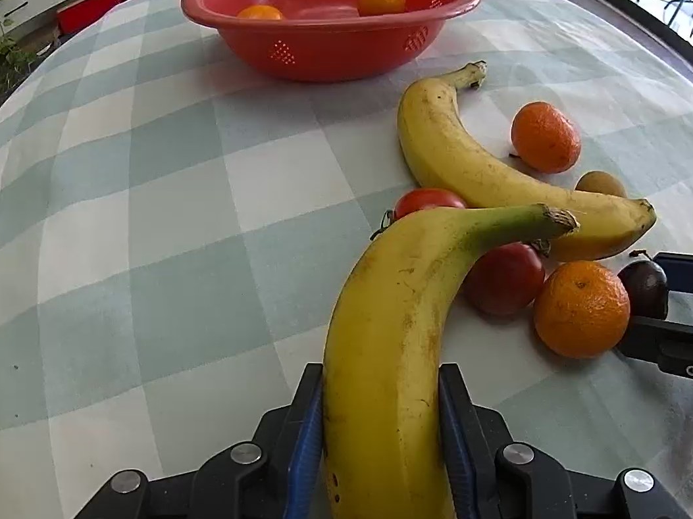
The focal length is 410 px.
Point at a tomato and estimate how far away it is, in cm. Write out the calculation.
Pixel: (505, 280)
Edge pixels: (478, 308), (535, 251)
Size in the image = sqrt((535 - 478)^2 + (308 - 251)^2) = 81 px
Actual size: about 3.0 cm
Depth = focal length * actual size / size in the image = 410 * 3.0 / 81 = 15.2 cm
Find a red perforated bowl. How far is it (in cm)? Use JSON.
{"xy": [322, 43], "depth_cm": 18.3}
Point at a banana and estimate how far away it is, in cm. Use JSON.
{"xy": [443, 155], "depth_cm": 16.5}
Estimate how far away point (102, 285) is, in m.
0.15
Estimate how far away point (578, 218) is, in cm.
14.7
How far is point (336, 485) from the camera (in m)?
0.09
